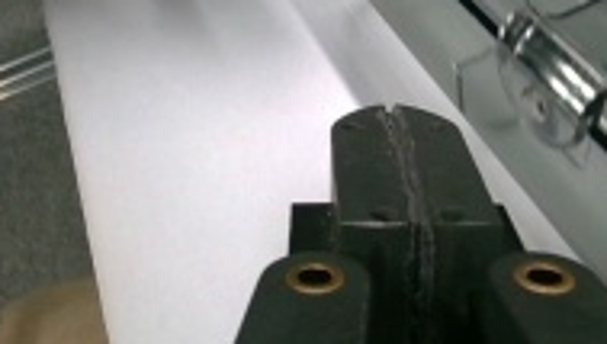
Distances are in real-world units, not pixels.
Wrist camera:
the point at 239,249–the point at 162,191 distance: 0.027 meters
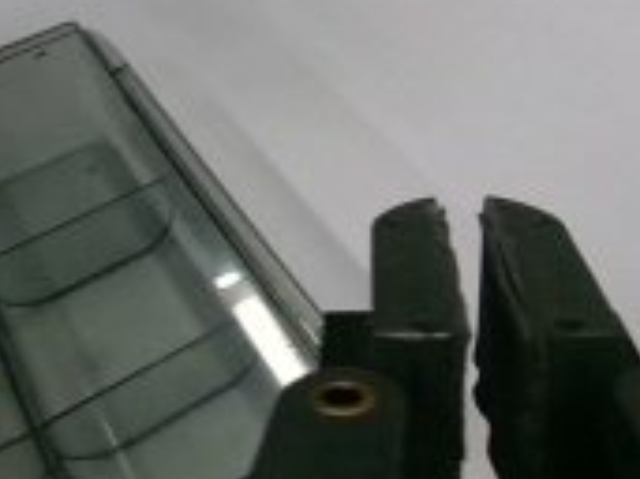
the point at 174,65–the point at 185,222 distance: 0.091 meters
